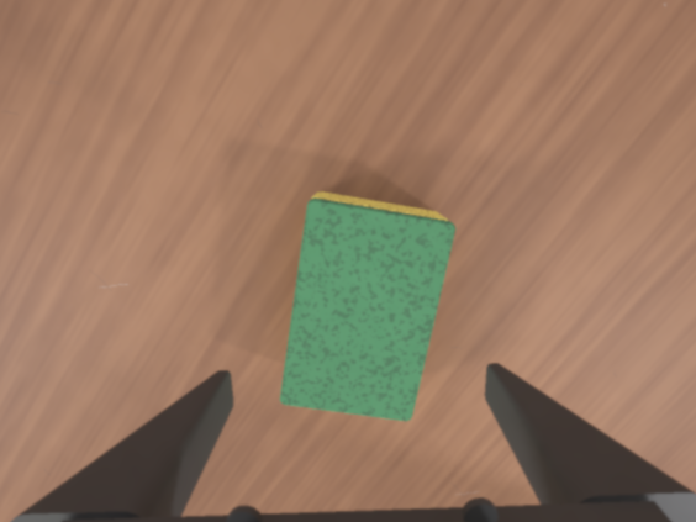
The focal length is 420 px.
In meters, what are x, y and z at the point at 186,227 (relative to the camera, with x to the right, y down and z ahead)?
(-0.081, -0.017, 0.216)

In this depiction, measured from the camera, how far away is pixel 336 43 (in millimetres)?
194

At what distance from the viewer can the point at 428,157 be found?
205 millimetres

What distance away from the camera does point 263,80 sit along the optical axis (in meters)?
0.198

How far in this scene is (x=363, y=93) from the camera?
0.199 m

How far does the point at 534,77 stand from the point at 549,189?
0.179 feet

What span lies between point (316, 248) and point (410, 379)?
7.6 cm

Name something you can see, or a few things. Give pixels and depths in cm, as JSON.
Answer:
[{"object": "sponge", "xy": [364, 305], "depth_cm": 18.6}]

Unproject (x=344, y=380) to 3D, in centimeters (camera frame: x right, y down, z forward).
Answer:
(-0.1, 5.6, 19.5)

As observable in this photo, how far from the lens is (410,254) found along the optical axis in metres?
0.180

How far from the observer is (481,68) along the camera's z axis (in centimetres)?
19.5

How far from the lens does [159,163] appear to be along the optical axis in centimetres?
20.8

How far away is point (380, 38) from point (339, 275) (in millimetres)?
111

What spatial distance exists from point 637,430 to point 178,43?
0.325 m

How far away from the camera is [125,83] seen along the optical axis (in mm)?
199

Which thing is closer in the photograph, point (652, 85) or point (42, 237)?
point (652, 85)

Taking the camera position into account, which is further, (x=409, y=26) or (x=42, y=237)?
(x=42, y=237)
